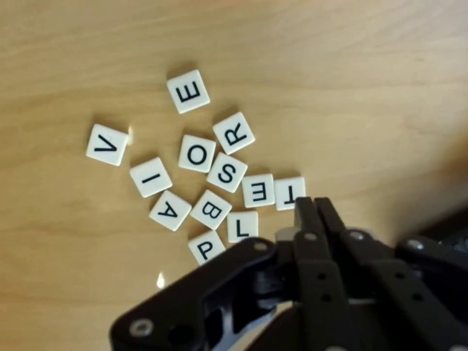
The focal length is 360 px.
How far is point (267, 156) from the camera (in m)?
0.212
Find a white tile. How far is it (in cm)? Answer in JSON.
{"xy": [232, 130], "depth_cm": 20.2}
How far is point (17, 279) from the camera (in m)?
0.213
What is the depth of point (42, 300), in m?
0.218
